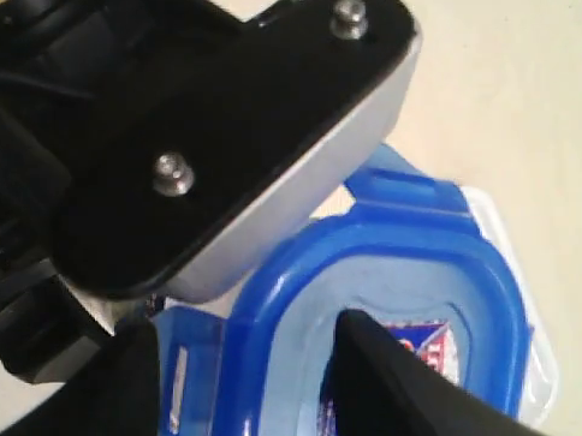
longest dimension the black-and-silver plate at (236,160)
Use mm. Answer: 70mm
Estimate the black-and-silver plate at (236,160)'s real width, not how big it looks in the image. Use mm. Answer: 31mm
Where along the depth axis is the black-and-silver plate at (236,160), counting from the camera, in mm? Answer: 92mm
